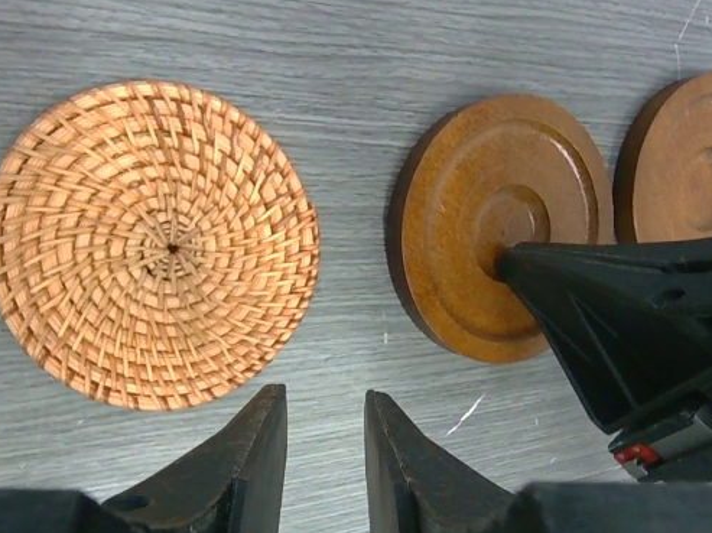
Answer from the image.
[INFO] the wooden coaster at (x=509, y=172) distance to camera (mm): 228
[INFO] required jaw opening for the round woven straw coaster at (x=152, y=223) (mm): 105
